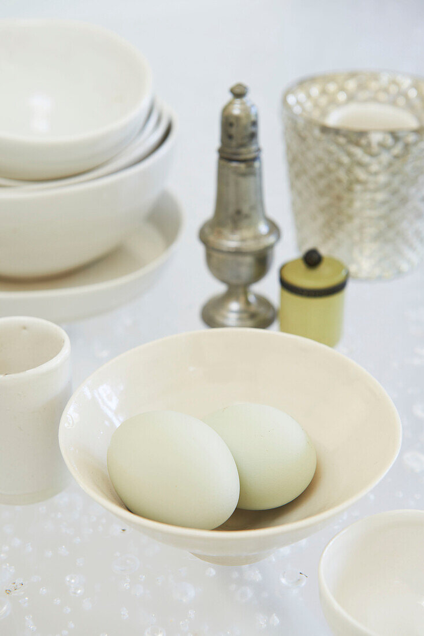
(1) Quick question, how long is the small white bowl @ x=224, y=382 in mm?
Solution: 135 mm
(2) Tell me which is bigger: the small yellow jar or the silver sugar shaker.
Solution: the silver sugar shaker
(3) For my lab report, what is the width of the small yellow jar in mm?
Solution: 31 mm
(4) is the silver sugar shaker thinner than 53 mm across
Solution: yes
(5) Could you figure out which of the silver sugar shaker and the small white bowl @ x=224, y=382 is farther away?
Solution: the silver sugar shaker
